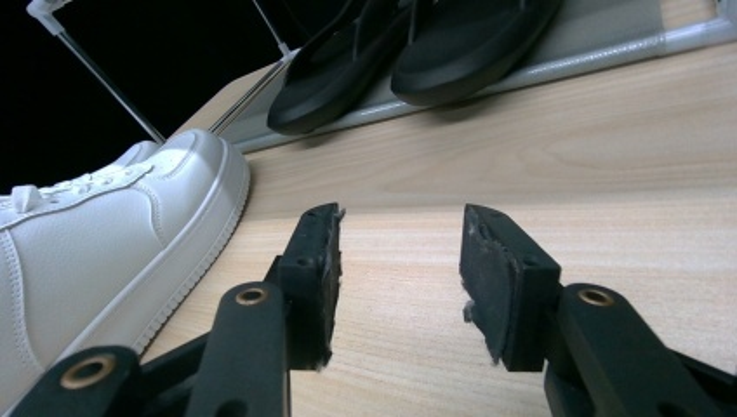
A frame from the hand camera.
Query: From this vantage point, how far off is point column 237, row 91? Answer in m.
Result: It's roughly 0.622 m from the lens.
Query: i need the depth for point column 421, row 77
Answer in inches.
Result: 8.6 in from the camera.
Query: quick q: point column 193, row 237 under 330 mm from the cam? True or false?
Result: True.
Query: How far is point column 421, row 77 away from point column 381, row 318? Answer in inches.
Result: About 5.5 in, straight-line.
